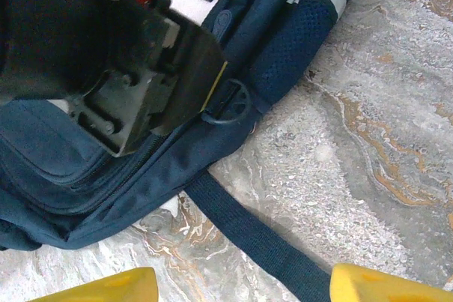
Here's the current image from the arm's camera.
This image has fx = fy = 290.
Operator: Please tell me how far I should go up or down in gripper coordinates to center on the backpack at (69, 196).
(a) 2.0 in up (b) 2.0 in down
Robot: b
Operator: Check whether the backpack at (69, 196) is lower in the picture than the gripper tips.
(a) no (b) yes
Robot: a
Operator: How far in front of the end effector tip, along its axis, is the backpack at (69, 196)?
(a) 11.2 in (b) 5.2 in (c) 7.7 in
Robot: b
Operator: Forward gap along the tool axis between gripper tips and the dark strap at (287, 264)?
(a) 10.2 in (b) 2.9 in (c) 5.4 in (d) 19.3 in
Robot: b
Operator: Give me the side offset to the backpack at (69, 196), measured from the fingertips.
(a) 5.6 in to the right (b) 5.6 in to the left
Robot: b
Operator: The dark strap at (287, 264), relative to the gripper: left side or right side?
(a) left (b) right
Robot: b
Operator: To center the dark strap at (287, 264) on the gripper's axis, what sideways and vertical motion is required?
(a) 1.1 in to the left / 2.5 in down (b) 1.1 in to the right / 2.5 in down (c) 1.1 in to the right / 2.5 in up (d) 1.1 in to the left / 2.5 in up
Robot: b
